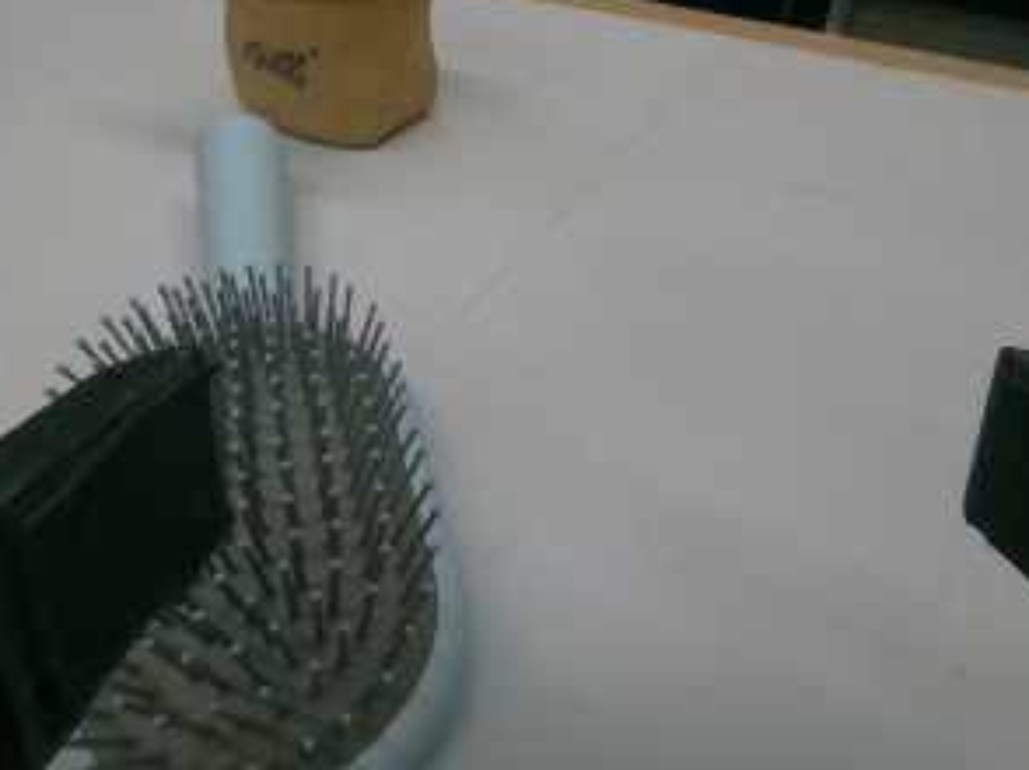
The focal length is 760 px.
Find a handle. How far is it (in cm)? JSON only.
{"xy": [239, 145], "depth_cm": 24.0}
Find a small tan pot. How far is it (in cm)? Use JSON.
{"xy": [334, 68], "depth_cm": 27.9}
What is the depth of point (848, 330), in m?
0.221
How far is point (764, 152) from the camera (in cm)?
30.7
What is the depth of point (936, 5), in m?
1.466
